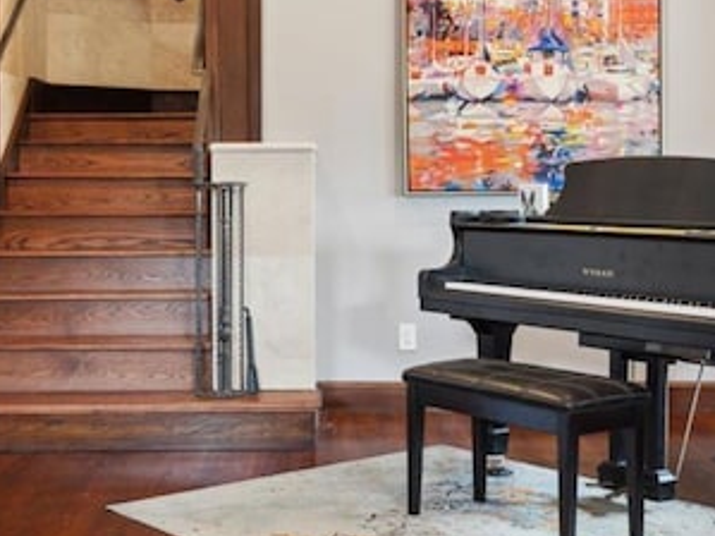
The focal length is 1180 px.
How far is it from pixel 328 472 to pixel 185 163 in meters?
2.30

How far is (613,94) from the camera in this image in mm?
5400

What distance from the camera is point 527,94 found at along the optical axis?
5387 mm

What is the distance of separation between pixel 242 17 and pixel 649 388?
8.58 feet

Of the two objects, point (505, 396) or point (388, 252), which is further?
point (388, 252)

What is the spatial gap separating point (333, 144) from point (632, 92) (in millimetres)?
1386

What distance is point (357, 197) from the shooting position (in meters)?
5.48

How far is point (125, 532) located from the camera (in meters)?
3.63

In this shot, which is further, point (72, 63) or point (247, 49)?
point (72, 63)

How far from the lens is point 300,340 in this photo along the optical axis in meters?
5.01

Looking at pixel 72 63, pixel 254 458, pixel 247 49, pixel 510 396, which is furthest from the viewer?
pixel 72 63

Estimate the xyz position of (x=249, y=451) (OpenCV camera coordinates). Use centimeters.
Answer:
(-42, 71, 470)

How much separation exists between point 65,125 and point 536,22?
278 cm

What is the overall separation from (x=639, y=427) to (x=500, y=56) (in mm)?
2416

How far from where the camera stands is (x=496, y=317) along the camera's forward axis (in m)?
3.96

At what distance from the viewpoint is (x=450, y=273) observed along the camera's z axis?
4187 mm

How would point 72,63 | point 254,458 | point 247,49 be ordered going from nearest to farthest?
1. point 254,458
2. point 247,49
3. point 72,63

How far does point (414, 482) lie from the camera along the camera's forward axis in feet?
12.4

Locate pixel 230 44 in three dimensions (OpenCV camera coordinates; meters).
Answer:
(-0.59, -1.03, 5.39)

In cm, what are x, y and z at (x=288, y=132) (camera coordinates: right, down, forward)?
(-32, -63, 546)

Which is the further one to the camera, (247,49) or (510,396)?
(247,49)

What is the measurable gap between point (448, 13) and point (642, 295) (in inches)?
87.4

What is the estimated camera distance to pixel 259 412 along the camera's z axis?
4.71 metres
